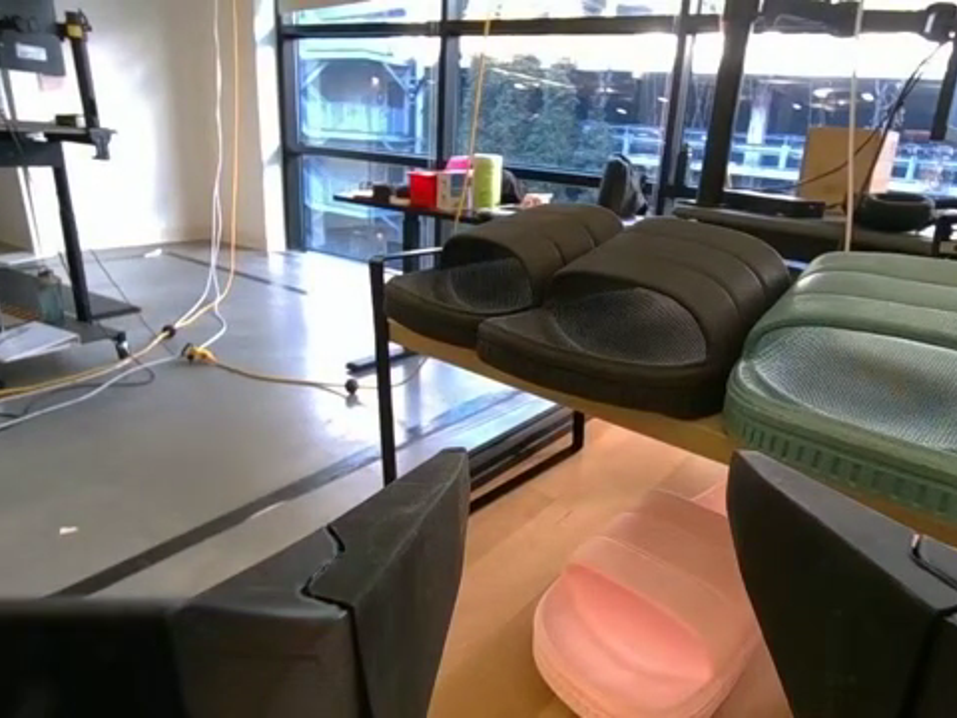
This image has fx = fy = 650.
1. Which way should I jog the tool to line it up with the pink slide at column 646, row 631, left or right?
Confirmed: right.
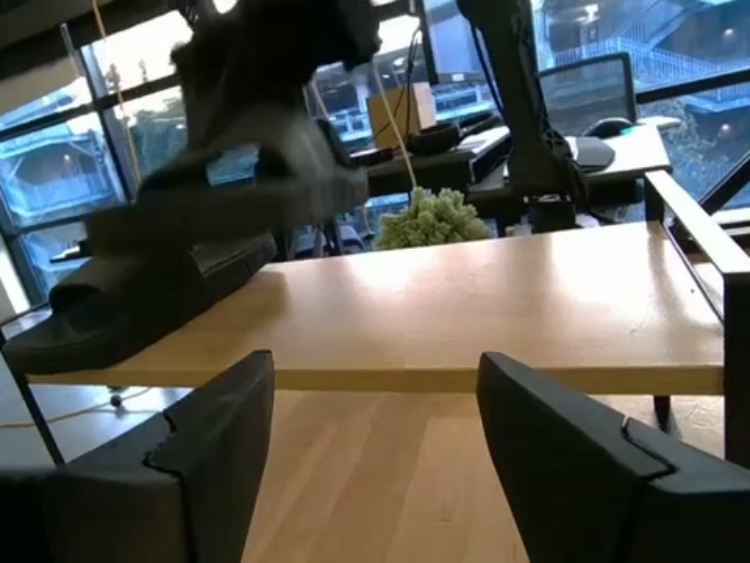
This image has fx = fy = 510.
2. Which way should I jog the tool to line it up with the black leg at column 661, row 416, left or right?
Confirmed: right.
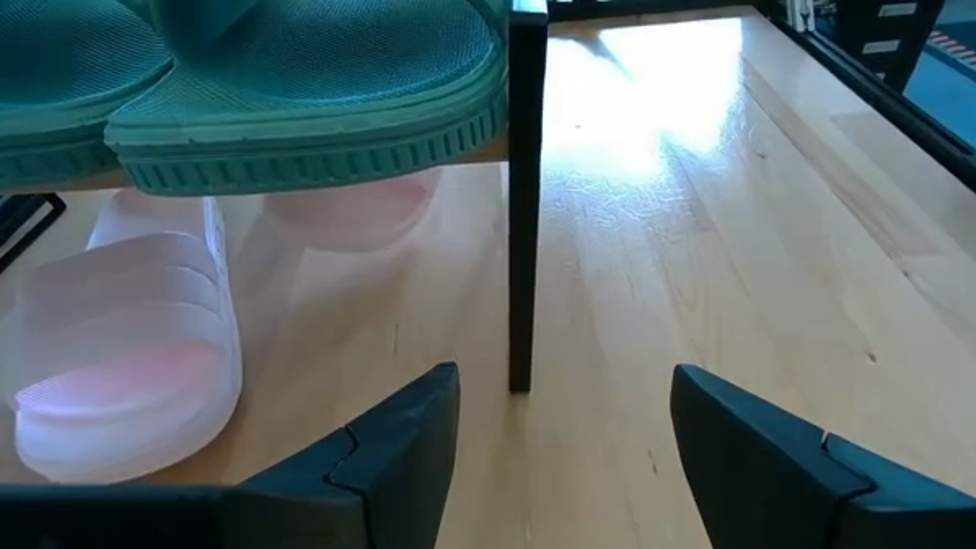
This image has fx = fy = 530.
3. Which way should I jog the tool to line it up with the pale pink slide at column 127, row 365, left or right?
Confirmed: left.
